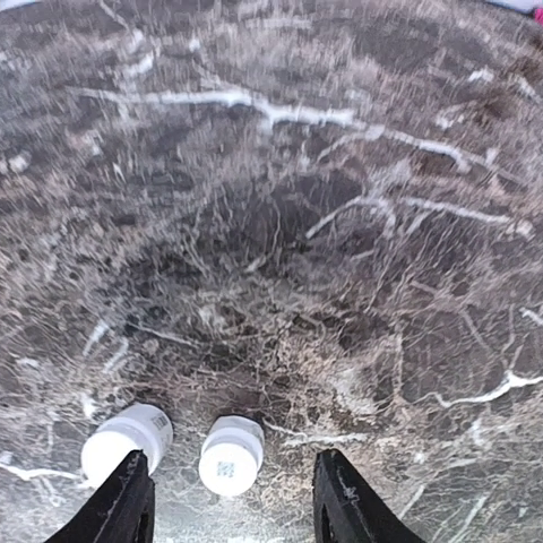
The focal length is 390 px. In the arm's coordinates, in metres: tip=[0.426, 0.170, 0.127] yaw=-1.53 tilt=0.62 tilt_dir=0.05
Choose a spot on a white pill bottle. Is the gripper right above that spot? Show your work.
White pill bottle: pixel (232, 453)
Where the gripper would land: (235, 402)
Offset right in the picture ~ -0.001 m
Offset up in the picture ~ -0.014 m
Picture right, in the arm's axes = (cos(yaw), sin(yaw)) = (cos(-1.53), sin(-1.53)) = (0.041, -0.999)
Picture up, in the arm's axes = (-sin(yaw), cos(yaw)) = (0.999, 0.041)
Move = offset right * picture right + offset up * picture up = -0.001 * (0.041, -0.999) + (-0.014) * (0.999, 0.041) = (-0.014, 0.000) m
Goal = tip + move = (0.426, 0.170) + (-0.014, 0.000) = (0.412, 0.170) m
Length of the move = sqrt((-0.014)**2 + 0.000**2) = 0.014 m
Lined up (within 0.02 m)? 0.014 < 0.02, so yes
